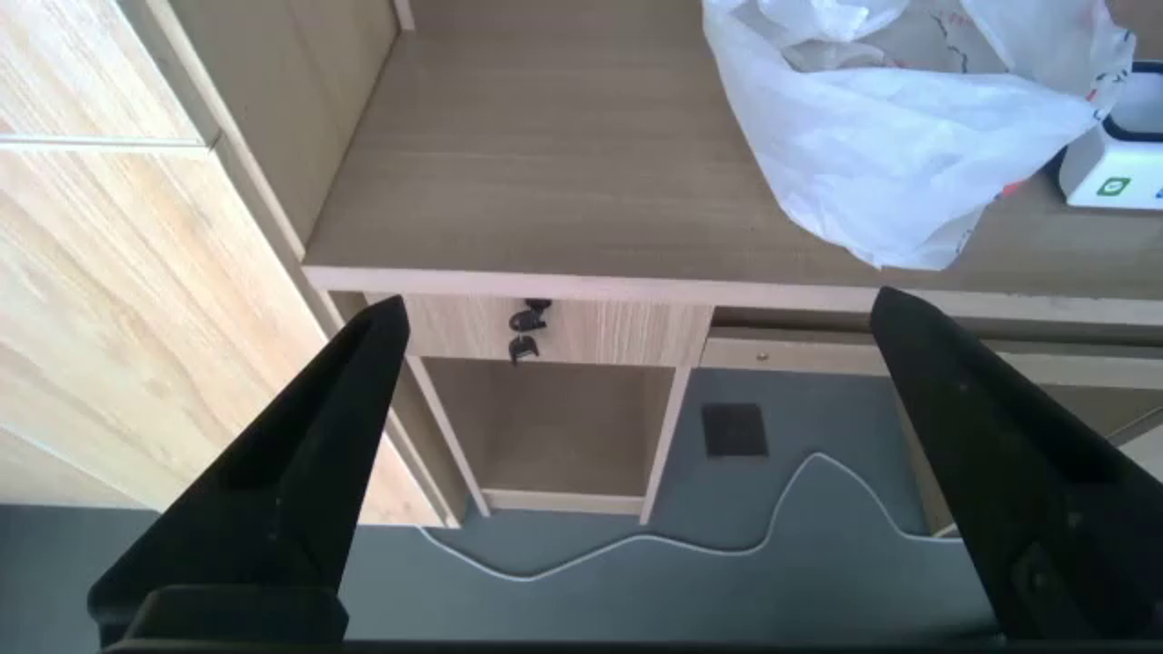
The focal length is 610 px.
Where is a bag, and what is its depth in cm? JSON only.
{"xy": [909, 126], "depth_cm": 39.5}
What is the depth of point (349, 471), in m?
0.10
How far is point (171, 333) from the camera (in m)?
0.52
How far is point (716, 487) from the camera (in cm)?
109.5
